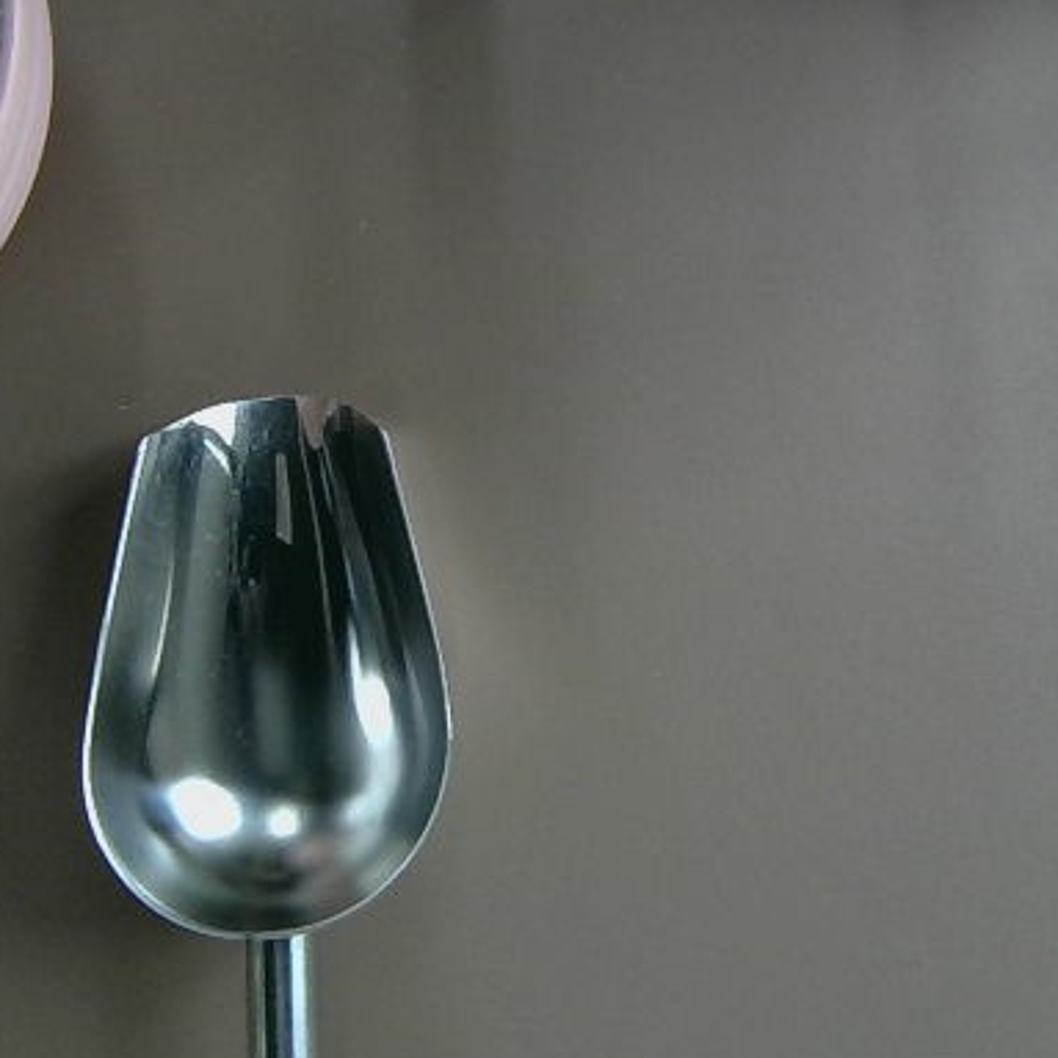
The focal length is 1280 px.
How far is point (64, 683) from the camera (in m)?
0.38
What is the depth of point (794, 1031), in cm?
38.5
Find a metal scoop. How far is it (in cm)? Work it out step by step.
Pixel: (263, 730)
Opposite edges: (86, 725), (440, 784)
Span in pixels = sqrt((440 - 86)^2 + (784 - 725)^2) = 359 px
Actual span ≈ 9.7 cm
Depth = focal length * actual span / span in pixels = 1280 * 9.7 / 359 = 34.6 cm
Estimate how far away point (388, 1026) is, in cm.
38.1
